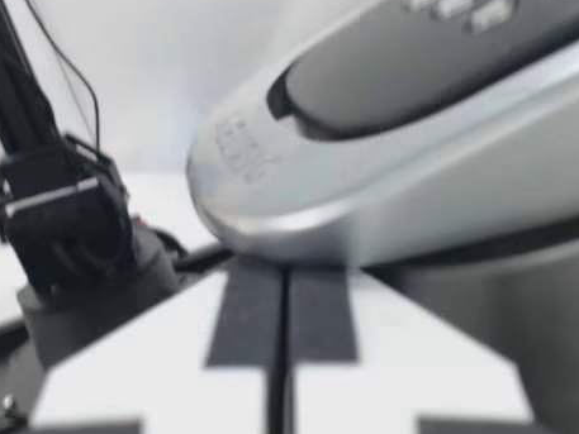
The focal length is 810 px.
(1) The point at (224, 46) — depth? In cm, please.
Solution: 86.5cm.
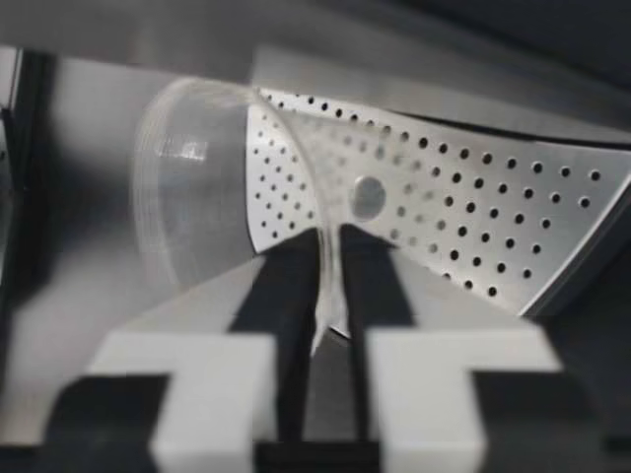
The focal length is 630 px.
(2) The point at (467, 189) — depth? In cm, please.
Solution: 21.5cm.
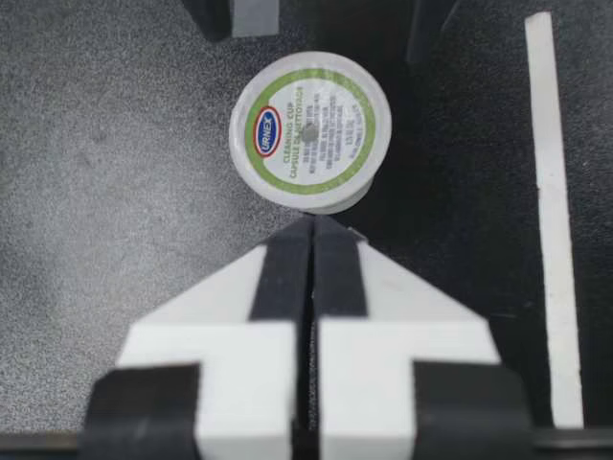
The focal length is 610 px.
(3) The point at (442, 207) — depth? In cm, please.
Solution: 21.6cm.
